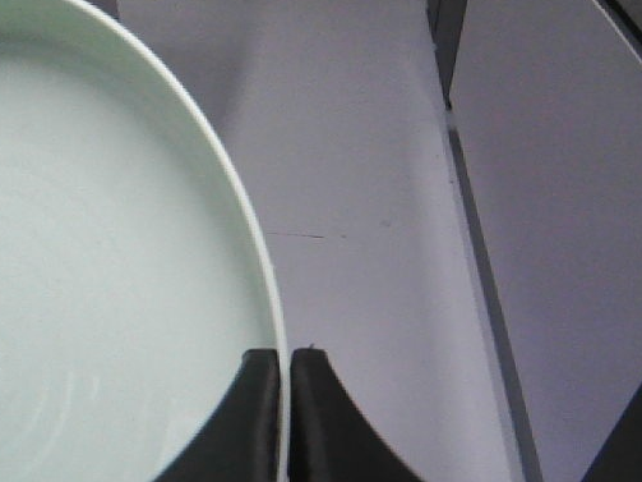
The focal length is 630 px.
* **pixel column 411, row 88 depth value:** 2.3 metres
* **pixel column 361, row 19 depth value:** 2.8 metres
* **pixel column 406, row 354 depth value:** 1.4 metres
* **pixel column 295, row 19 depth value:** 2.8 metres
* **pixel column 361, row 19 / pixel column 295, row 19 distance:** 0.3 metres
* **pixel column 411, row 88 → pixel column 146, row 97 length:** 2.3 metres
